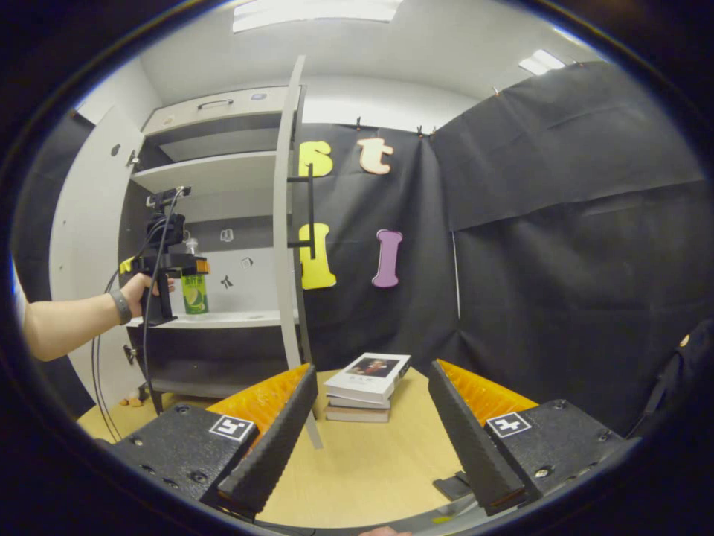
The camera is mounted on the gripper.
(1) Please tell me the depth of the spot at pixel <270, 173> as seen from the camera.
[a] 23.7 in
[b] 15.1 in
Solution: a
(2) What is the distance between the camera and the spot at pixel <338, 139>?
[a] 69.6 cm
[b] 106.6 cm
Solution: b
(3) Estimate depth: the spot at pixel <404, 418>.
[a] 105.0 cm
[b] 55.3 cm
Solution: b
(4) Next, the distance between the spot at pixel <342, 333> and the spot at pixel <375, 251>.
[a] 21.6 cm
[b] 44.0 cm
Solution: b
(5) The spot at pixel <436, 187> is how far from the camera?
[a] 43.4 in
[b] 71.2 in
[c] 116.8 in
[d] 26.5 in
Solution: a
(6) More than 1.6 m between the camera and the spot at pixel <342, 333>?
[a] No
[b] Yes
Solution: a
